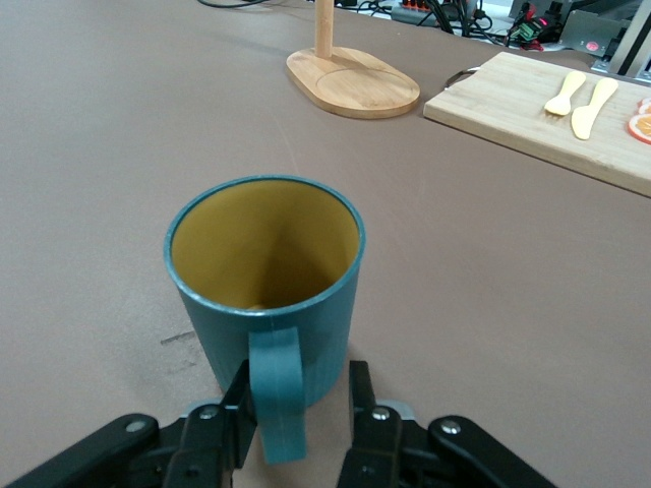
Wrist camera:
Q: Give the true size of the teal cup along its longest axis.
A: 115 millimetres.
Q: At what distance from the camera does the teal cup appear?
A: 216 millimetres.
